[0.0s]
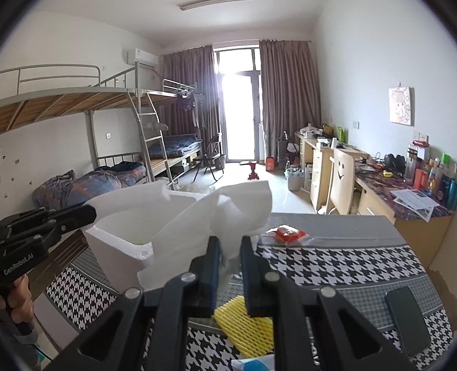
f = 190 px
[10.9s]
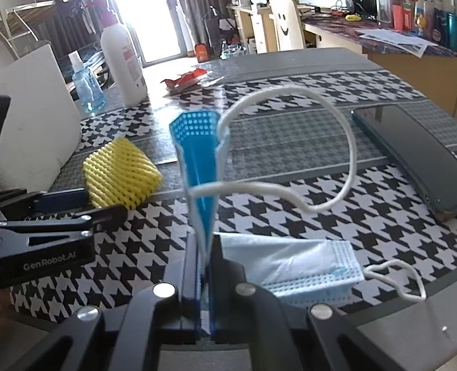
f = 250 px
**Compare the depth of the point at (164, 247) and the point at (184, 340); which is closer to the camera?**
The point at (184, 340)

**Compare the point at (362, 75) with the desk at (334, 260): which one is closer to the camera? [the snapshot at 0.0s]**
The desk at (334, 260)

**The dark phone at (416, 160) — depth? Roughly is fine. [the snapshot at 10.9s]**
Approximately 17 cm

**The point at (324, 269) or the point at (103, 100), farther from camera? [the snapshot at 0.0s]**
The point at (103, 100)

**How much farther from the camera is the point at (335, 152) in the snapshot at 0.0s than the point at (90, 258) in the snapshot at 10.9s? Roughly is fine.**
101 cm

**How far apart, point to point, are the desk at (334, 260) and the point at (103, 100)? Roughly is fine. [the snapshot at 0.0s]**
Approximately 245 cm

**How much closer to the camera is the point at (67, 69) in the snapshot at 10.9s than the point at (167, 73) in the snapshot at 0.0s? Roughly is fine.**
104 cm

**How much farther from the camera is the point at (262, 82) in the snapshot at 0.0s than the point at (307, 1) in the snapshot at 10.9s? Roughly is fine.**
156 cm

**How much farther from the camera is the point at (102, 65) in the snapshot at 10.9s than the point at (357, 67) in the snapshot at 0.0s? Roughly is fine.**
161 cm

